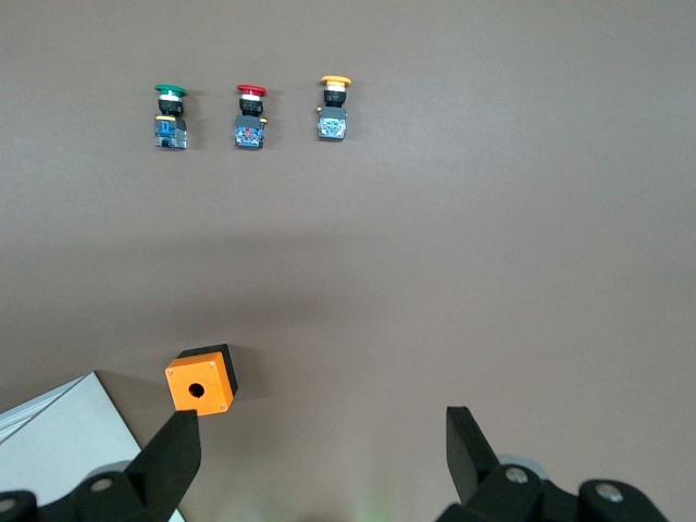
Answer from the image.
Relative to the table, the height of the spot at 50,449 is 14.8 cm.
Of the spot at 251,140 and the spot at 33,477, the spot at 251,140 is lower.
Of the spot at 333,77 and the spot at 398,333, the spot at 398,333 is lower.
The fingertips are 45.2 cm off the table.
